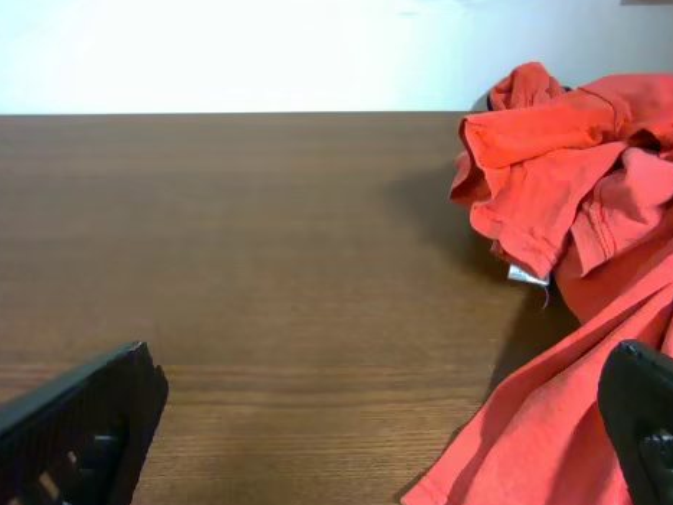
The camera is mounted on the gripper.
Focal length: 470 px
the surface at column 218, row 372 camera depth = 0.297m
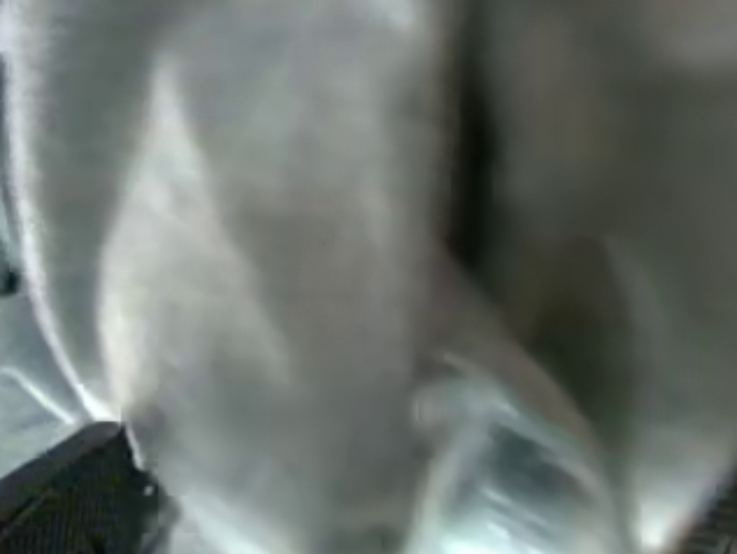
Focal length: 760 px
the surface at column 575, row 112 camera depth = 0.066m
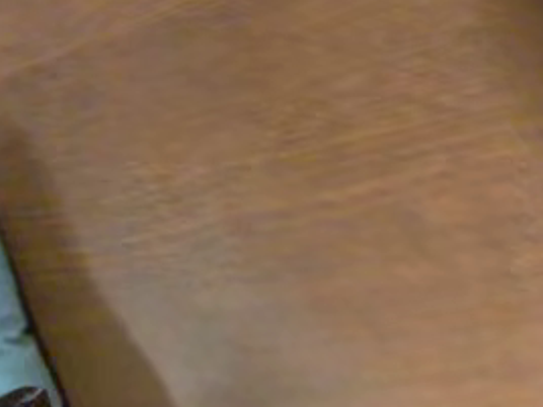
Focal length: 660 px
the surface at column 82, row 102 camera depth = 0.340m
